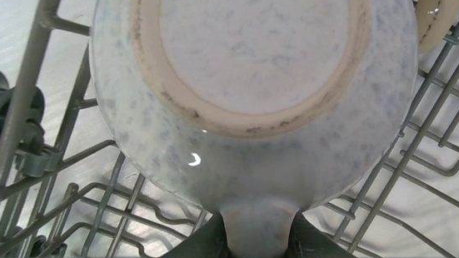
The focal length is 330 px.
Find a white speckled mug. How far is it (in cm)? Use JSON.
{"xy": [255, 81], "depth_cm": 8.1}
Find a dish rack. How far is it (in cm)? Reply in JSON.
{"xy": [451, 81], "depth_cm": 19.0}
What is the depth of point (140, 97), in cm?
8.4
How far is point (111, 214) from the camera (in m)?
0.203
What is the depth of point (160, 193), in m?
0.201
